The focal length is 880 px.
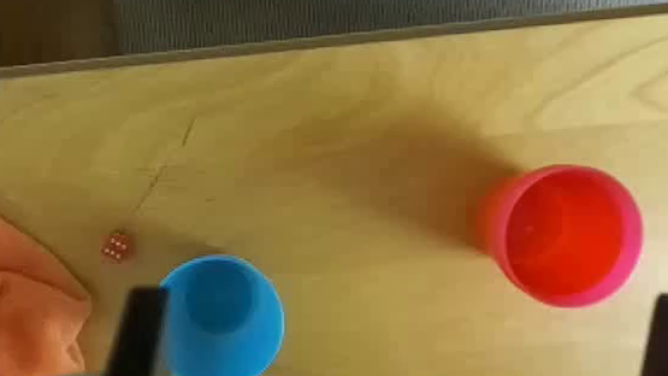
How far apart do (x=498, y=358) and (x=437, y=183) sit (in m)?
0.123

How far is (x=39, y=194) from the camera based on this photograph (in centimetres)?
56.0

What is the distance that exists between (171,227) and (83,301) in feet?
0.244

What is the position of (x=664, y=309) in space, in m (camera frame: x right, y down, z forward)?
(0.057, 0.021, 0.161)

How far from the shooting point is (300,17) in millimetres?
1326

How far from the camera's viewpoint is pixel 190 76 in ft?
1.856

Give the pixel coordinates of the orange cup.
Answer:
(492, 216)

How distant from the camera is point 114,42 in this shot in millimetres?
1303

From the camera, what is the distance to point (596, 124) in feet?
1.934

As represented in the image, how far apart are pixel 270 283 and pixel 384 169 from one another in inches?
4.15

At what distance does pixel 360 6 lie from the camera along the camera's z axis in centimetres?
133.4

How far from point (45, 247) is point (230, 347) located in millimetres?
140

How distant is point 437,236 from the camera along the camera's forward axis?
0.586 metres

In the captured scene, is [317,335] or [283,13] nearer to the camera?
[317,335]

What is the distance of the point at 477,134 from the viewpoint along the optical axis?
22.98 inches

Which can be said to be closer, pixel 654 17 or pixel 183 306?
pixel 183 306

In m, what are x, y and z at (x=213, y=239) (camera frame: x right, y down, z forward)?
(-0.079, 0.034, 0.573)
